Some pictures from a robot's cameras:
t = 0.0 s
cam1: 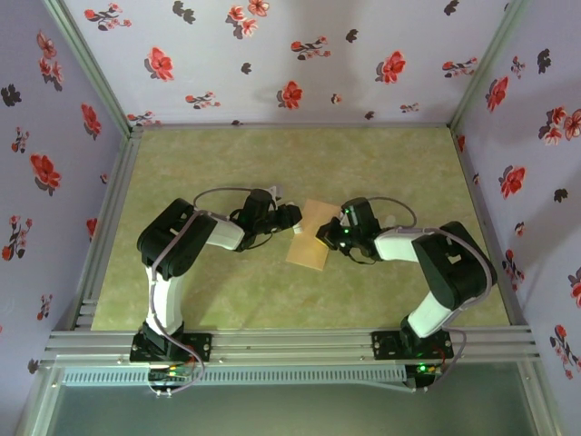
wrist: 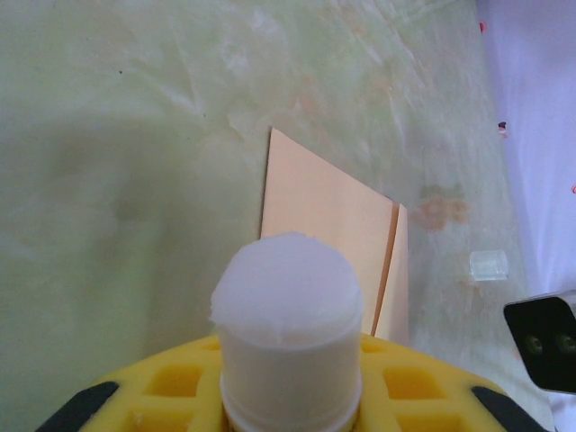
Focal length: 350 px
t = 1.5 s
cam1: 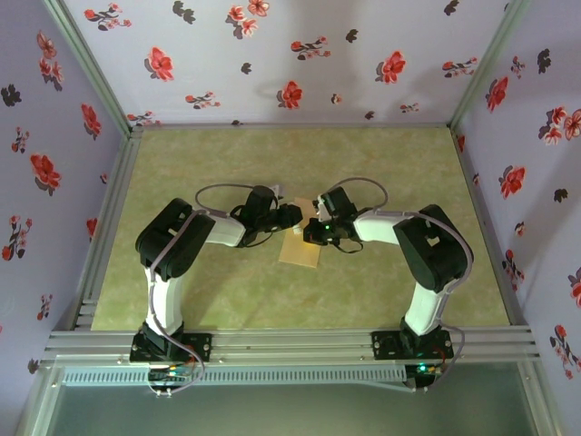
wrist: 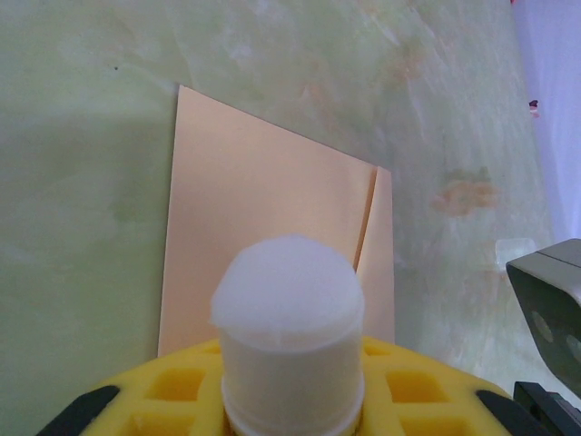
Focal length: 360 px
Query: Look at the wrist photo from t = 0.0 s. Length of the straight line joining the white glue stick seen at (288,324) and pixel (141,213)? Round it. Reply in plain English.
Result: The estimated distance from pixel (141,213) to the white glue stick seen at (288,324) is 6 cm.
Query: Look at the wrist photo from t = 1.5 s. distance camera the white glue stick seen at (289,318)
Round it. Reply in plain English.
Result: The white glue stick seen at (289,318) has a depth from the camera of 5 cm.
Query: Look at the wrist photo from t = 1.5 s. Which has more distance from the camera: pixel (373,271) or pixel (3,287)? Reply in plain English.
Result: Between pixel (373,271) and pixel (3,287), the one that lies farther from the camera is pixel (373,271).
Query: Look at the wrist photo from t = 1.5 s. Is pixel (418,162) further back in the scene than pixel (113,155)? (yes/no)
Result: yes
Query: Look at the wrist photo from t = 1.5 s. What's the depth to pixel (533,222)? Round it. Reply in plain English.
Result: From the look of it, pixel (533,222) is 42 cm from the camera.
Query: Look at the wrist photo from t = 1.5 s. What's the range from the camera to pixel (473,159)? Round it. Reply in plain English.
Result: The range from the camera to pixel (473,159) is 29 cm.
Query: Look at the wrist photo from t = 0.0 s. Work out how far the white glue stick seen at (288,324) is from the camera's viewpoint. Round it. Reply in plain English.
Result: In camera coordinates, the white glue stick seen at (288,324) has a depth of 5 cm.
